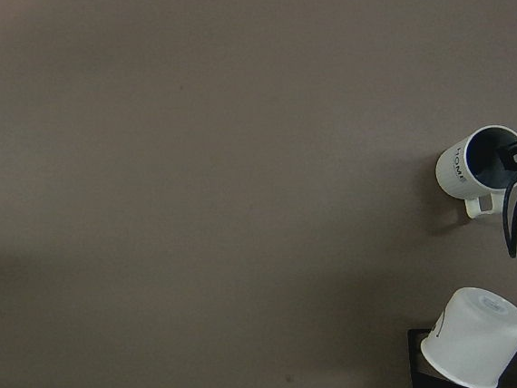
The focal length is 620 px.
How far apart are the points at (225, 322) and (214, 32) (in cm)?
40.9
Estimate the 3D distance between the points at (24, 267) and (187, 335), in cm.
24.1
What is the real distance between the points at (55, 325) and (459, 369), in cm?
50.5
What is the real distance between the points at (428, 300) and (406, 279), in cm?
4.0
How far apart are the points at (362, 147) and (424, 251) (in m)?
0.17
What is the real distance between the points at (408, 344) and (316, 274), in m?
0.15
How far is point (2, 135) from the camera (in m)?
0.88
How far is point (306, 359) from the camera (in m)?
0.84
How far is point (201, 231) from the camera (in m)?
0.85
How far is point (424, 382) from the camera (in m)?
0.81
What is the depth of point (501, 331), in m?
0.68
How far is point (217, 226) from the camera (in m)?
0.85
